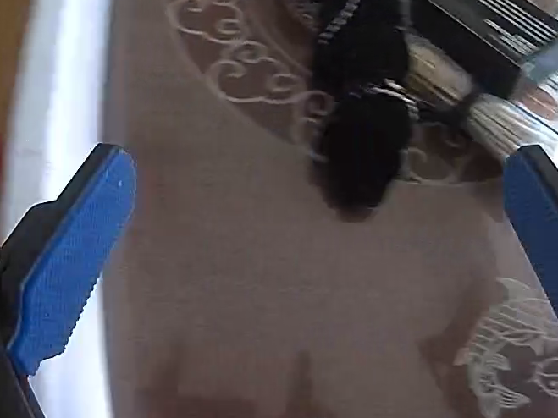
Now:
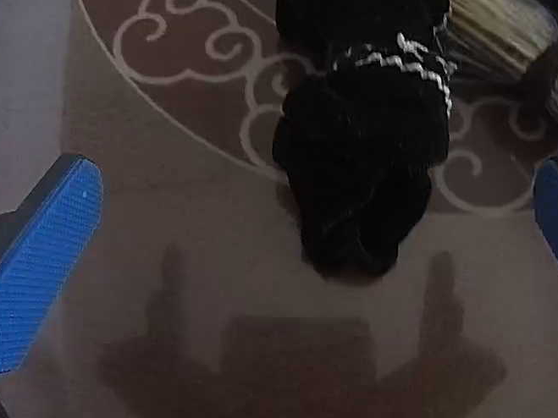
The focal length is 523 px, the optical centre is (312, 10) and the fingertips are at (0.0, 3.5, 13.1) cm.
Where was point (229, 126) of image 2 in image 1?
[285, 128]
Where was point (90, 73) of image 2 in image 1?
[196, 94]
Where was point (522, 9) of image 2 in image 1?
[453, 72]
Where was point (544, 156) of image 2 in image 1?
[463, 155]
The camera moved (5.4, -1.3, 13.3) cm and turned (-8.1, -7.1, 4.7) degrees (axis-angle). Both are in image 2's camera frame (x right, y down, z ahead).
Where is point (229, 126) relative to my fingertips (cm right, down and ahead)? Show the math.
Match in image 1: (285, 128)
Lens distortion: small
Corrected for the turn = (285, 128) rotated by (8.1, 7.1, -4.7) degrees = (356, 52)
Parallax in x = 356 − 229 = 127 px
Pixels from centre = 356 − 312 = 44 px
Depth = (focal length × move right − pixels from centre × move ahead) ÷ parallax = (523 × 5.4 − 44 × 13.3) ÷ 127 = (2824.2 − 585.2) ÷ 127 = 2239 ÷ 127 = 17.6 cm
Right of the camera = (x − centre x) × depth ÷ focal length = (229 − 312) × 17.6 ÷ 523 = -2.8 cm
Down from the camera = (y − centre y) × depth ÷ focal length = (126 − 10) × 17.6 ÷ 523 = 3.9 cm
Offset = (right, down, depth) − fingertips = (-2.8, 3.9, 17.6) − (0.0, 3.5, 13.1) = (-2.8, 0.4, 4.5) cm
Between the fingers? no
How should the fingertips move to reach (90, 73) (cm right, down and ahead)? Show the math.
Match in image 1: (196, 94)
Lens distortion: noticeable, but triangulation still works here
Corrected for the turn = (196, 94) rotated by (8.1, 7.1, -4.7) degrees = (268, 25)
Parallax in x = 268 − 90 = 178 px
Pixels from centre = 268 − 312 = -44 px
Depth = (focal length × move right − pixels from centre × move ahead) ÷ parallax = (523 × 5.4 − (-44) × 13.3) ÷ 178 = (2824.2 − (-585.2)) ÷ 178 = 3409.4 ÷ 178 = 19.2 cm
Right of the camera ≈ -8.7 cm
Down from the camera ≈ 2.5 cm
Offset = (right, down, depth) − fingertips = (-8.7, 2.5, 19.2) − (0.0, 3.5, 13.1) = (-8.7, -1.0, 6.1) cm
Between the fingers? no
